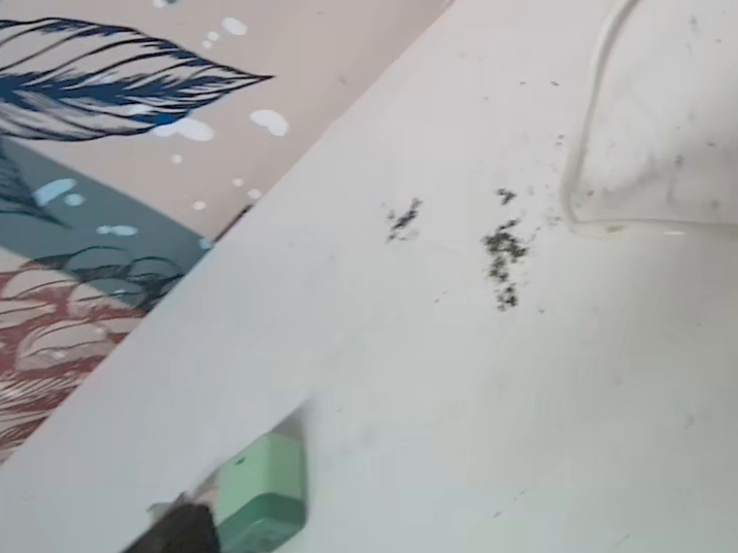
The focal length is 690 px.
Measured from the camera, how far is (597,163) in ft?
1.067

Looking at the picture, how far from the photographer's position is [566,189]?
13.09 inches

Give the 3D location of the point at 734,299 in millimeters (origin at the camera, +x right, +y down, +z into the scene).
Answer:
(139, 11, 247)

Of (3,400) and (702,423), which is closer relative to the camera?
(702,423)

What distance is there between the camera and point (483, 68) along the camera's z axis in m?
0.426

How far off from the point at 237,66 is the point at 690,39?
348 millimetres

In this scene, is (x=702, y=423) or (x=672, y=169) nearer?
(x=702, y=423)

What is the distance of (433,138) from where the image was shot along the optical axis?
17.28 inches

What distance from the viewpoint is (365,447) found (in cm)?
38.2

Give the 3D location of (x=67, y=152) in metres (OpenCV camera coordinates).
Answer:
(-0.210, -0.090, 0.578)

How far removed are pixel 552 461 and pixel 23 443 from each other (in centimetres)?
59.4

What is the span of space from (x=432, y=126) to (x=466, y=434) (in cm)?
19.2

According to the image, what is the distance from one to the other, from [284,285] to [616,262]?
0.259 m

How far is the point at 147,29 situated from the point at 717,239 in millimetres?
418

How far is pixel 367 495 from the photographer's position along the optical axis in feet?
1.205

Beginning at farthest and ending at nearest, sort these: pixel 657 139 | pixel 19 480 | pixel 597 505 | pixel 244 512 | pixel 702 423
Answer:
1. pixel 19 480
2. pixel 244 512
3. pixel 657 139
4. pixel 597 505
5. pixel 702 423

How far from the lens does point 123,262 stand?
2.125 feet

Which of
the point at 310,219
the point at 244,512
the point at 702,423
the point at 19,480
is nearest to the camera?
the point at 702,423

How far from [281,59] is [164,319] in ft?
0.695

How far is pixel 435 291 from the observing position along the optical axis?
38.3cm

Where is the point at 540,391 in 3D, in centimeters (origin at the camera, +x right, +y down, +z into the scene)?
(7.6, 4.7, 30.7)

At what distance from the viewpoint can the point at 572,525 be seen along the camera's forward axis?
0.274 m

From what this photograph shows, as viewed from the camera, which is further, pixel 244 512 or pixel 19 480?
pixel 19 480
